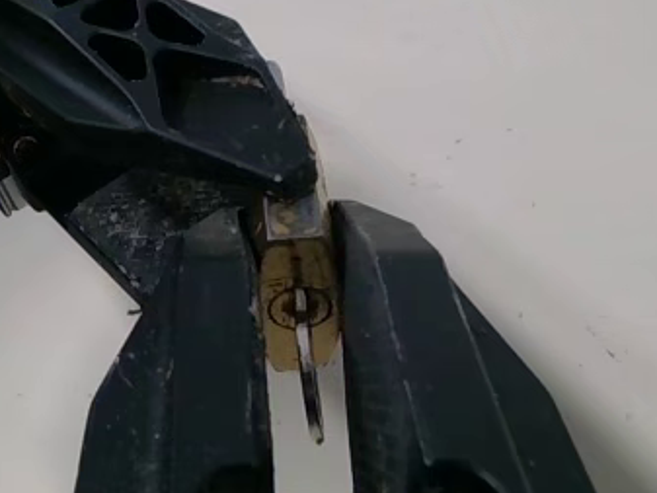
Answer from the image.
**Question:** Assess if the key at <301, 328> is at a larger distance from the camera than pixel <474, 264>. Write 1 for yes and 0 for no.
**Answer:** 0

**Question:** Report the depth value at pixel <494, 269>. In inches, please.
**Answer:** 8.1 inches.

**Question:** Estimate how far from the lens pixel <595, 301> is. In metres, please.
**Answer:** 0.193 metres.

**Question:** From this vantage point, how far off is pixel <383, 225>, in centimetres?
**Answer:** 9.1 centimetres.

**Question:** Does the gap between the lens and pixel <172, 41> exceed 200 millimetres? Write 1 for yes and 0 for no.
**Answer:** 0

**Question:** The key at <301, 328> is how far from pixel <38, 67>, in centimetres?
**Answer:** 5.3 centimetres.

